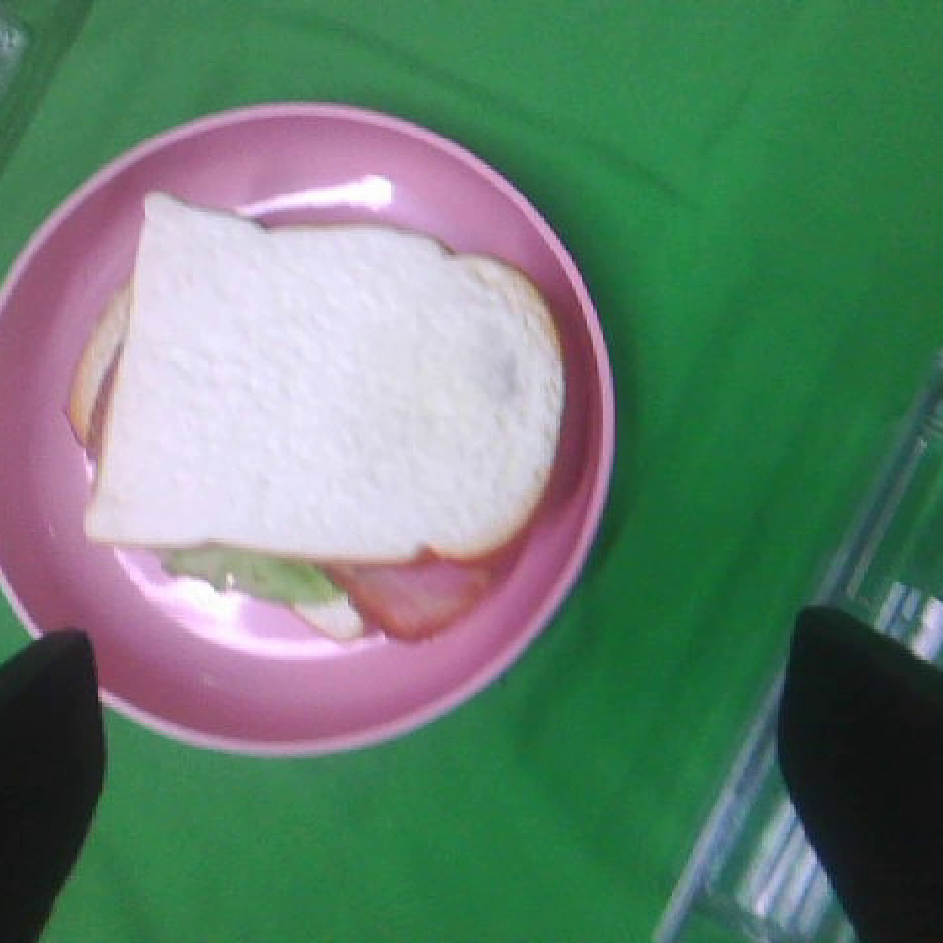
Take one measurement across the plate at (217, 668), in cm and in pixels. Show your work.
Physical span ≈ 20.2 cm
Opposite edges: (53, 212), (530, 643)
Span in pixels = √((530 - 53)² + (643 - 212)²) = 643 px
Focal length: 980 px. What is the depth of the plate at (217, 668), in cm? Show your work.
Depth = focal length · physical span / span in pixels = 980 · 20.2 / 643 = 30.8 cm
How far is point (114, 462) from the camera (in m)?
0.290
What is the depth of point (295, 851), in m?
0.326
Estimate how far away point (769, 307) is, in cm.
32.0
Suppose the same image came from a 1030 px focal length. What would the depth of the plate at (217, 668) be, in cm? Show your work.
Depth = focal length · physical span / span in pixels = 1030 · 20.2 / 643 = 32.4 cm
